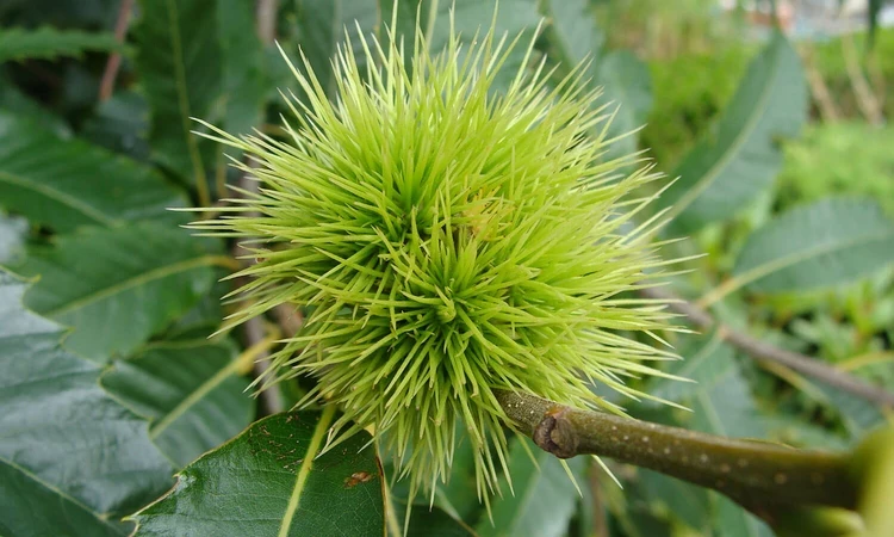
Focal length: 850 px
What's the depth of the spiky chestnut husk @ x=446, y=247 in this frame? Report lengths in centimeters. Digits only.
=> 12.7
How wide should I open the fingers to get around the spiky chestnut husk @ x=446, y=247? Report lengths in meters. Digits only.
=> 0.070
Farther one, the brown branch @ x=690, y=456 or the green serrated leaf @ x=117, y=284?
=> green serrated leaf
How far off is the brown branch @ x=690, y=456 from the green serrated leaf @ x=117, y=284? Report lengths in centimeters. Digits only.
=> 14.1
